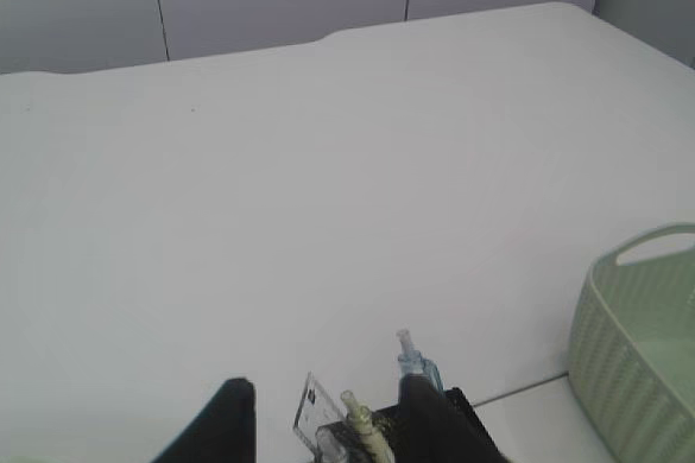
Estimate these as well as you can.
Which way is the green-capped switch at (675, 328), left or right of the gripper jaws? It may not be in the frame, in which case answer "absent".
absent
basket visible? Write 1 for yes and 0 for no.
1
